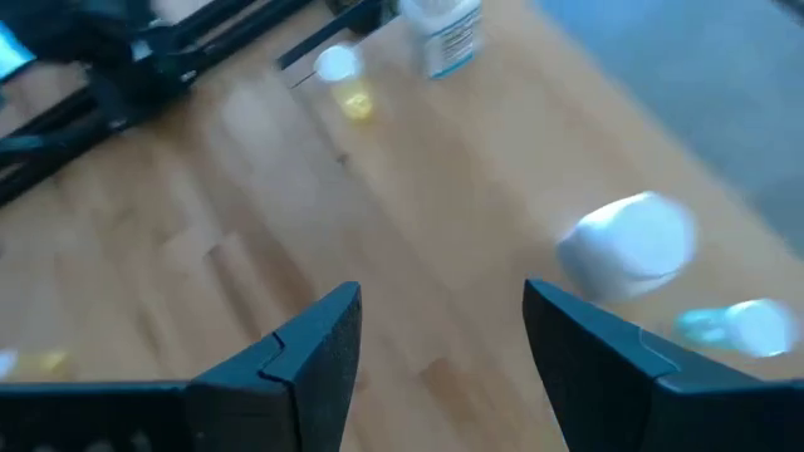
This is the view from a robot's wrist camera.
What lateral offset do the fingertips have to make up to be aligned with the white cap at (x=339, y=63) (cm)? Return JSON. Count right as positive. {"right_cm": -5.7}
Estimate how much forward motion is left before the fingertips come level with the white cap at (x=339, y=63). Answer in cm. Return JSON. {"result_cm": 19.3}
